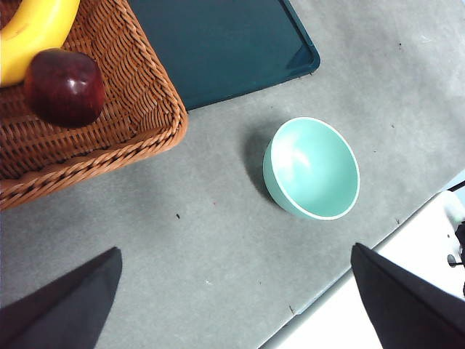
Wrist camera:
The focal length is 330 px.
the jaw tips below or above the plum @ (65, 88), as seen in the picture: below
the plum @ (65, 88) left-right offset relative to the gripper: left: 13.6 centimeters
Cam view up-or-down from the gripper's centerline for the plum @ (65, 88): up
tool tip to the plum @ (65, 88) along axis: 16.3 centimeters
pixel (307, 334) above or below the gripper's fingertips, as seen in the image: below
